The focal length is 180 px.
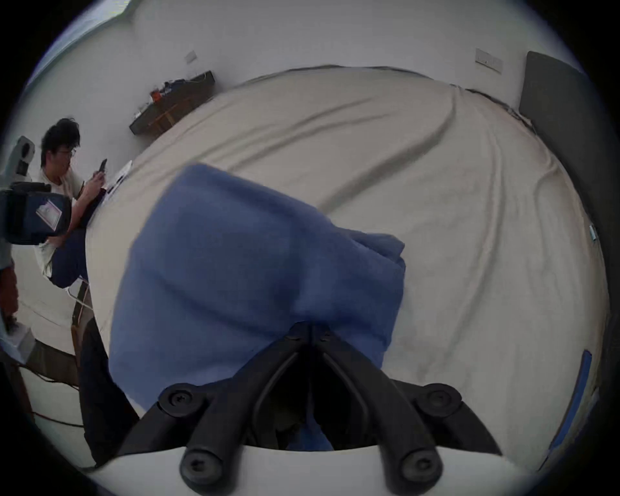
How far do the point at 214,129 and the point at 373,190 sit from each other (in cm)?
46.3

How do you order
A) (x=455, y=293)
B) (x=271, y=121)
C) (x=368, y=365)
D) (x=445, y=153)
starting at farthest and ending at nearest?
(x=271, y=121) > (x=445, y=153) > (x=455, y=293) > (x=368, y=365)

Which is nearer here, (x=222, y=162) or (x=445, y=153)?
(x=445, y=153)

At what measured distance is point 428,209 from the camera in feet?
0.512

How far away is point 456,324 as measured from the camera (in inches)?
4.05

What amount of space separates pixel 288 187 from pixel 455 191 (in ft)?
0.641

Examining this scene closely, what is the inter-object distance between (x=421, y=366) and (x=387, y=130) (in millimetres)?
310

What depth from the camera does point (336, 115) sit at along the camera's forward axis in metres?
0.290

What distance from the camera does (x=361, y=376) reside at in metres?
0.056

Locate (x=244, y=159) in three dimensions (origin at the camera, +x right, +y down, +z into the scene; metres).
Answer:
(-0.103, -0.141, 0.256)

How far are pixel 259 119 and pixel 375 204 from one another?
14.05 inches

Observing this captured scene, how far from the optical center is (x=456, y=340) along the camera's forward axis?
97 mm

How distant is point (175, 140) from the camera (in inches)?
18.34

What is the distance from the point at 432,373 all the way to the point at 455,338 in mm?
31

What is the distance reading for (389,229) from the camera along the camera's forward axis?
0.153m

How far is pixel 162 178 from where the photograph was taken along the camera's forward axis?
1.026 ft

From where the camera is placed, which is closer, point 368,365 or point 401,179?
point 368,365

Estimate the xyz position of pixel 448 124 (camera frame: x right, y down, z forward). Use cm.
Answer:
(27.4, -24.5, 24.0)

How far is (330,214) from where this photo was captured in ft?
0.565

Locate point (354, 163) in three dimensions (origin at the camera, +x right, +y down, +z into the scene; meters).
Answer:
(0.055, -0.104, 0.205)

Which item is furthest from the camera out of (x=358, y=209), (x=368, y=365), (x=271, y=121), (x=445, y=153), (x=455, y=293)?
(x=271, y=121)

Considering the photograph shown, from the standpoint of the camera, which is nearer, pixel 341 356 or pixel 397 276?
pixel 341 356
